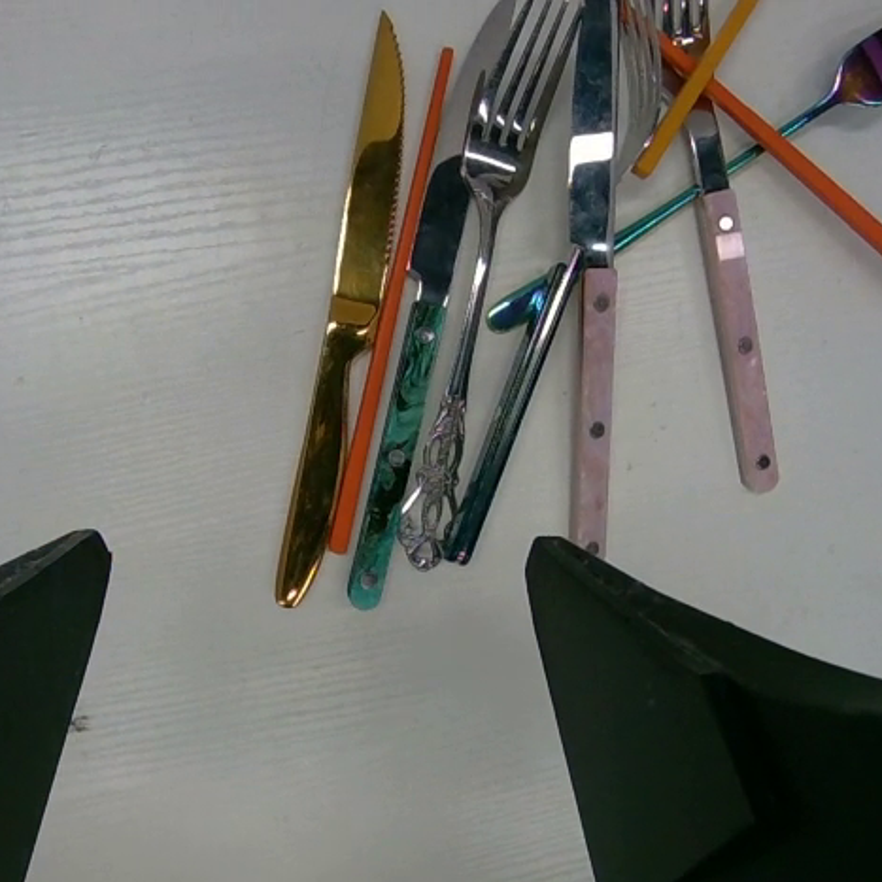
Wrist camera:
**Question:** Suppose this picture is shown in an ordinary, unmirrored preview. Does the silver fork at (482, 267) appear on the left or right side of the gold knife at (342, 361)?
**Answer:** right

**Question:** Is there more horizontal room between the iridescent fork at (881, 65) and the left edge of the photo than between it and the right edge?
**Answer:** yes

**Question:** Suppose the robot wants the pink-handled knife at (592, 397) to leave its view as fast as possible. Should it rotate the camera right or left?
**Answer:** left

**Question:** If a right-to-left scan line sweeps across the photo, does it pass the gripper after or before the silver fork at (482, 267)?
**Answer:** after

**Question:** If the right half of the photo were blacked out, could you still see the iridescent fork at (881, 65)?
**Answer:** no

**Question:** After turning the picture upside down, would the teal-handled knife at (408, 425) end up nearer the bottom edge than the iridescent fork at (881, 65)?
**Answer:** no

